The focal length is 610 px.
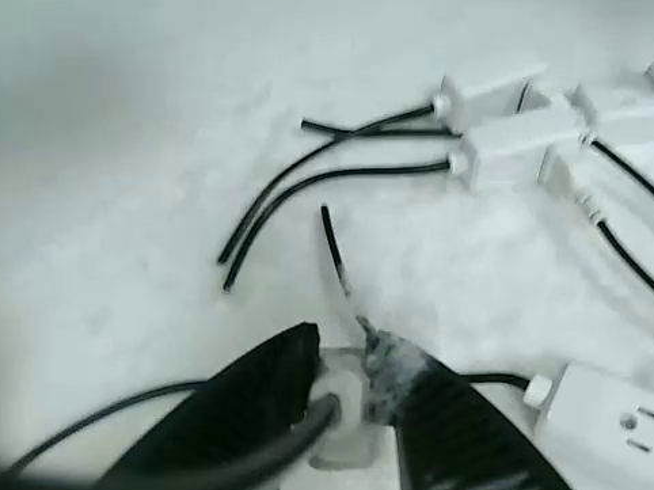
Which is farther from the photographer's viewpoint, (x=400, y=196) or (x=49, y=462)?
(x=400, y=196)

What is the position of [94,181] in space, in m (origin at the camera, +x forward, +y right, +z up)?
(0.294, -0.107, 0.030)

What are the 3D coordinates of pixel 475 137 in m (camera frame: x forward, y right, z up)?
(0.255, 0.063, 0.045)

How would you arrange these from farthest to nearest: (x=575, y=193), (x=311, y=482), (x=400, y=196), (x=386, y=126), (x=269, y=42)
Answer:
1. (x=269, y=42)
2. (x=386, y=126)
3. (x=400, y=196)
4. (x=575, y=193)
5. (x=311, y=482)

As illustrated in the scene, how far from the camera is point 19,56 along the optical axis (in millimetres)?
355

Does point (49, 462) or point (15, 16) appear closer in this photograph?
point (49, 462)

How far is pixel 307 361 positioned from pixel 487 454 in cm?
4.1

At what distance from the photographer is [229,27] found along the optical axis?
1.176 ft

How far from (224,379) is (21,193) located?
22.4 centimetres

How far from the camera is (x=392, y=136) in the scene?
0.296m

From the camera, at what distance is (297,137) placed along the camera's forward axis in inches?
11.89

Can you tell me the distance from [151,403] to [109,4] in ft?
0.859

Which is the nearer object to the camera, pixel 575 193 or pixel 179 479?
pixel 179 479

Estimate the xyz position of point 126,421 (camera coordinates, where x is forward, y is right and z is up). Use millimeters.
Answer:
(223, -71, -63)

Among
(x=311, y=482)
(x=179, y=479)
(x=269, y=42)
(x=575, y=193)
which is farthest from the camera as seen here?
(x=269, y=42)

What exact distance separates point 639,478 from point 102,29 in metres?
0.350

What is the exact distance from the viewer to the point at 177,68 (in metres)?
0.340

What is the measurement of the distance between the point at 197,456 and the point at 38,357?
175 millimetres

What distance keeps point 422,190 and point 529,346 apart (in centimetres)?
8.7

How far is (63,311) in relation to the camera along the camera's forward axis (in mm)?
253

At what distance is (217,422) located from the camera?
100mm

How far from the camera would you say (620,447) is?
18.3 cm

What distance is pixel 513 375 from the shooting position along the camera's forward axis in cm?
21.2
